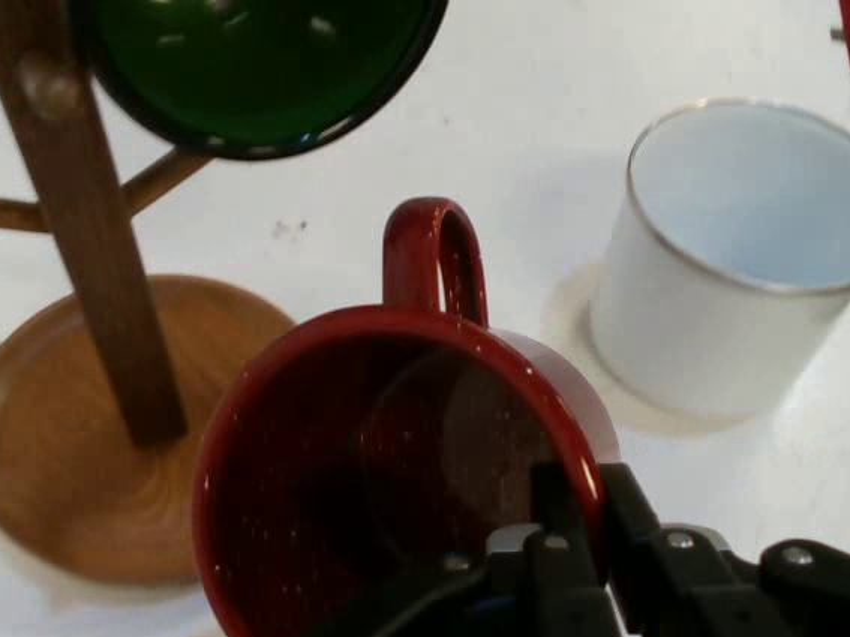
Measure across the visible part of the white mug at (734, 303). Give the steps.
Physical size: about 13.3 cm
Endpoints: (703, 415), (791, 107)
Size in pixels = sqrt((791 - 703)^2 + (415 - 107)^2) = 320 px
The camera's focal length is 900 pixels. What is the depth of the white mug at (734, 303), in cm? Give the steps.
Depth = focal length * physical size / size in pixels = 900 * 13.3 / 320 = 37.4 cm
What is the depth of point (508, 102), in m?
0.529
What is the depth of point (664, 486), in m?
0.389
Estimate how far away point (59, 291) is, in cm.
43.5
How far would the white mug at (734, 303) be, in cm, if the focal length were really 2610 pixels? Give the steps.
Depth = focal length * physical size / size in pixels = 2610 * 13.3 / 320 = 108.5 cm
